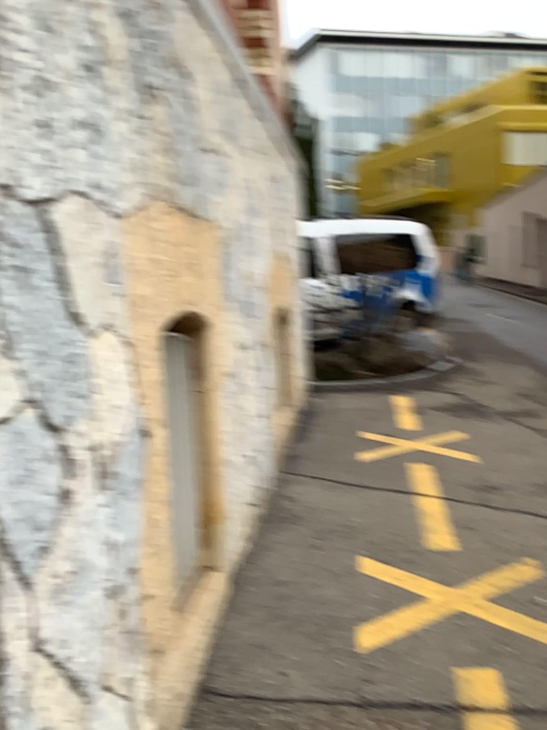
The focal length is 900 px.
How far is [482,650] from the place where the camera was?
319 cm

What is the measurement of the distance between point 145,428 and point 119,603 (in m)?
0.51

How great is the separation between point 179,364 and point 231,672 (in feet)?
3.49

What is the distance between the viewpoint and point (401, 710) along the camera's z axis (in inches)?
110

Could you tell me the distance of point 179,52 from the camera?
2920 mm

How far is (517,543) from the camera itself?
428 centimetres

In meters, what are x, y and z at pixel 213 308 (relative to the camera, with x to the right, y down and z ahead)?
(-0.22, -0.21, 3.36)

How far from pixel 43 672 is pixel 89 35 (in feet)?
4.29

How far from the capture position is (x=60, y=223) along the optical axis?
1.76 metres

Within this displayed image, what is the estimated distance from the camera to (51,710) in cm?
164

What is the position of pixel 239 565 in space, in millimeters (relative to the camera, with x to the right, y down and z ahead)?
(-150, 885, 3975)

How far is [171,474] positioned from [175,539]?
209 millimetres

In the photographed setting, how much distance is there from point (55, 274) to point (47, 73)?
371 mm

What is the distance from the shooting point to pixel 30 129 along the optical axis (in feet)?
5.25

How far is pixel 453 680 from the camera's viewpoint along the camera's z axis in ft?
9.77

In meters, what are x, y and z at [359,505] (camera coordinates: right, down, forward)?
(0.47, 0.77, 4.93)

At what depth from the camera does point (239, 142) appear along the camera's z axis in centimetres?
413
